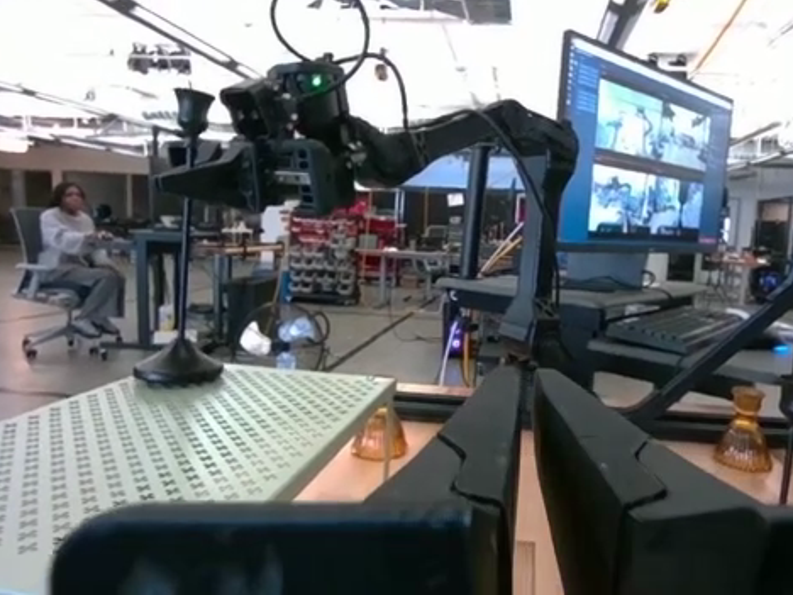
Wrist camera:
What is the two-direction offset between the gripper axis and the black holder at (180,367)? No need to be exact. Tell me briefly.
Move 26 centimetres to the left and 16 centimetres down.

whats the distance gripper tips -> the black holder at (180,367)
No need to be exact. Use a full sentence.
The black holder at (180,367) sits 44 centimetres from the gripper's fingertips.

